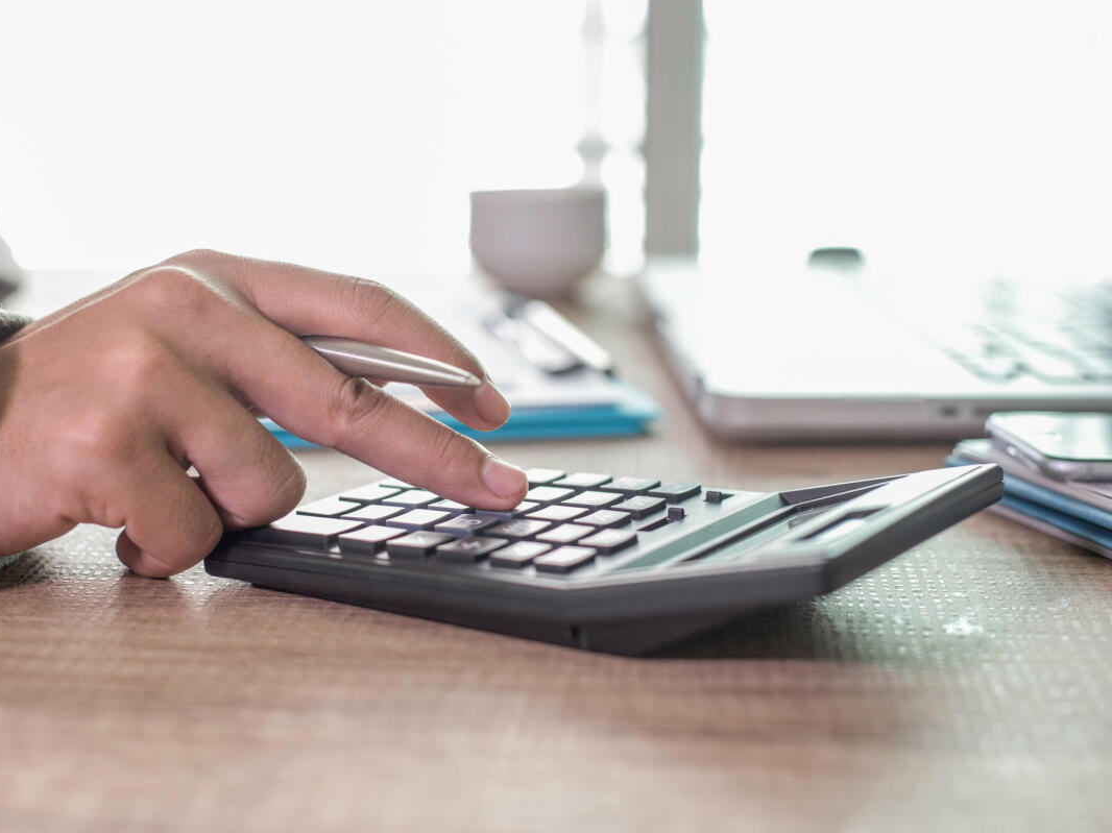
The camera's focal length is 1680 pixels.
In the real world, how wide is the white cup? No need to be exact. Say it as you would aloud.

Eight centimetres.

What is the length of the calculator at its widest or tallest, whichever is longer? No need to be exact. Say it as you would aloud.

Eighteen centimetres.

For this image, determine the depth of the silver pen. No need to be exact. Say it as you would aloud.

Forty-two centimetres.

Next: the white cup or the calculator, which is closer to the camera?

The calculator.

teleop here, will the silver pen fit between the pads at 2 centimetres open? (Y/N)

Y.

